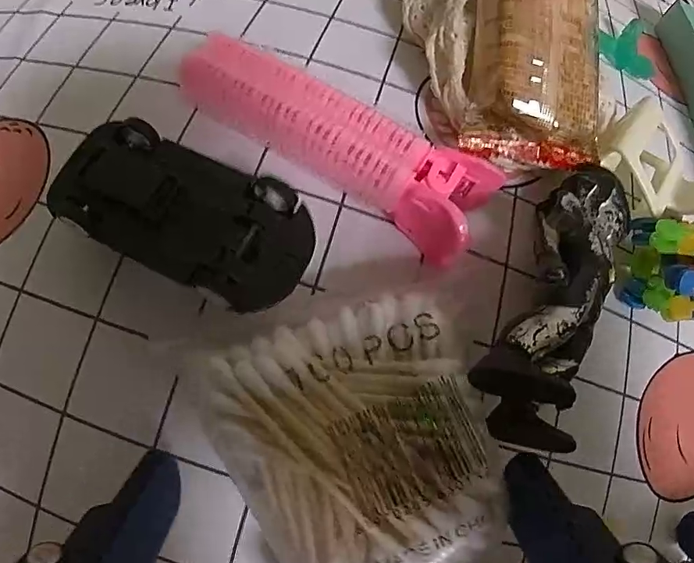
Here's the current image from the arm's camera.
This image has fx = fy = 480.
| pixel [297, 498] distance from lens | 9.8 centimeters |
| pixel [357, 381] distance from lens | 10.7 centimeters |
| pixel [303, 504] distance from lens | 9.7 centimeters |
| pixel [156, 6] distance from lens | 16.7 centimeters |
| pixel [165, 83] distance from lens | 15.5 centimeters |
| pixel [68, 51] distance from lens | 15.3 centimeters |
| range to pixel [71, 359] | 11.9 centimeters |
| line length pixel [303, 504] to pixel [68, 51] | 18.5 centimeters |
